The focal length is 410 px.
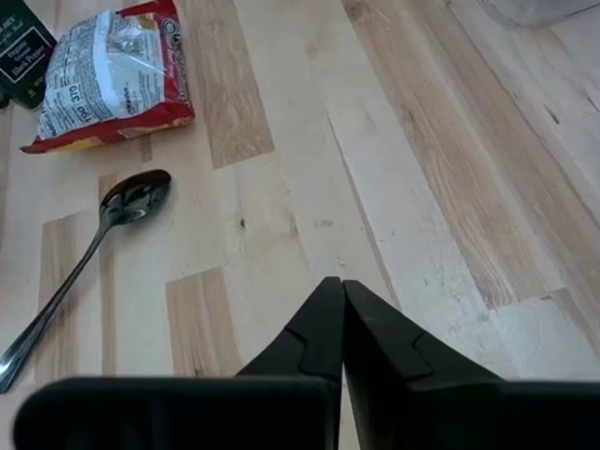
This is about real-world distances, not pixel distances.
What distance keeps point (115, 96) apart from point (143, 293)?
0.136m

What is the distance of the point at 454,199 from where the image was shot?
0.248 meters

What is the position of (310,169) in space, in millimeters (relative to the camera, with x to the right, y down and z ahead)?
(7, -38, 275)

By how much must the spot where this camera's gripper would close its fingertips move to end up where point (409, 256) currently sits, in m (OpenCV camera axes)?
(0.052, -0.001, 0.128)

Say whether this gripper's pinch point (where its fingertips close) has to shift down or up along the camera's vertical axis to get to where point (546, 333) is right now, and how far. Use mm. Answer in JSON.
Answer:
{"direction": "down", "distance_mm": 37}

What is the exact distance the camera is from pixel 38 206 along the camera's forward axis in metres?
0.300

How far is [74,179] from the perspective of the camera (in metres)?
0.307

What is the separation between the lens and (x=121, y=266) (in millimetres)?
266

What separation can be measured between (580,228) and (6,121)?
17.24 inches

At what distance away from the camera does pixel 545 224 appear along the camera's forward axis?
9.13 inches

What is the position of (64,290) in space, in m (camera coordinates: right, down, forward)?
(-0.149, 0.042, 0.257)

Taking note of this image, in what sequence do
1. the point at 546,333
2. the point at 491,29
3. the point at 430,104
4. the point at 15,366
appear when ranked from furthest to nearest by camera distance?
the point at 491,29
the point at 430,104
the point at 15,366
the point at 546,333

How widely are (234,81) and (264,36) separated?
0.174ft

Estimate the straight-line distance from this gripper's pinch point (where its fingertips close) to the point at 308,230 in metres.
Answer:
0.148

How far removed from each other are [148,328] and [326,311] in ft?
0.638

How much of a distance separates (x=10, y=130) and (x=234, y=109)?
0.196m

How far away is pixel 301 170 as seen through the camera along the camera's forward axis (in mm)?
276

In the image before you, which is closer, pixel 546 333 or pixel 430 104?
pixel 546 333

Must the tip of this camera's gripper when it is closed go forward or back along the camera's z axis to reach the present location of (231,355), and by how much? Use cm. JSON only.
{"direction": "forward", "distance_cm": 12.0}

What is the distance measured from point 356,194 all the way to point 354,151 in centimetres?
3.3

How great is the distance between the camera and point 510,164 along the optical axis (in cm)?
25.2

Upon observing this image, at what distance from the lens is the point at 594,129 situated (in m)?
0.254

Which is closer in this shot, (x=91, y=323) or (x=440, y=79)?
(x=91, y=323)

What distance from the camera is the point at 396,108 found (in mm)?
286

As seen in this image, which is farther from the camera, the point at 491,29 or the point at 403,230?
the point at 491,29

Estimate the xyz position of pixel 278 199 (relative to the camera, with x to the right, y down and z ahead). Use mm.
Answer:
(-14, -17, 269)

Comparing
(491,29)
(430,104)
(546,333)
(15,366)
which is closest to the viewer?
(546,333)
